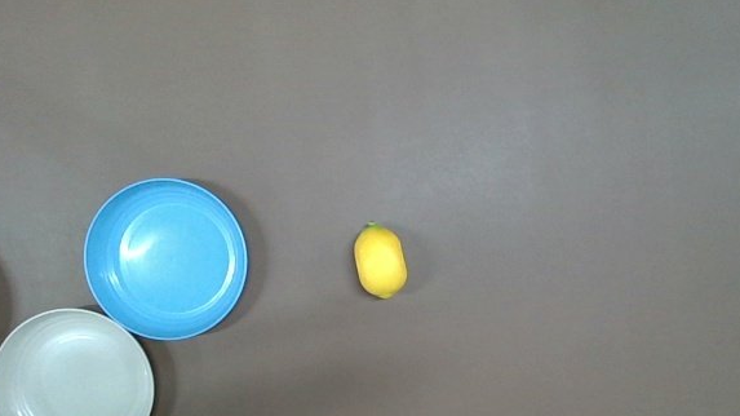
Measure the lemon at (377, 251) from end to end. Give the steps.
Physical span ≈ 9.3 cm
Endpoints: (372, 222), (387, 298)
Apparent span = √((387 − 372)² + (298 − 222)²) = 77 px
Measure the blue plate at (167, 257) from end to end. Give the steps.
Physical span ≈ 19.5 cm
Endpoints: (84, 259), (247, 259)
Apparent span = 247 − 84 = 163 px
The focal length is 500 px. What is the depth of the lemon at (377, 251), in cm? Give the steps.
Distance = focal length × physical span / apparent span = 500 × 9.3 / 77 = 60.4 cm
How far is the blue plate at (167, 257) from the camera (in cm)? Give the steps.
Distance = focal length × physical span / apparent span = 500 × 19.5 / 163 = 59.8 cm
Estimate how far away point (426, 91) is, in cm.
62.3
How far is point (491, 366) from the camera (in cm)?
64.8
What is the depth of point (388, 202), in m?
0.631
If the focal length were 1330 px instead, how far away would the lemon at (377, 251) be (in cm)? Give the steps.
Distance = focal length × physical span / apparent span = 1330 × 9.3 / 77 = 160.6 cm
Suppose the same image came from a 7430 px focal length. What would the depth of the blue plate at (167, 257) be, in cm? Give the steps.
Distance = focal length × physical span / apparent span = 7430 × 19.5 / 163 = 888.9 cm
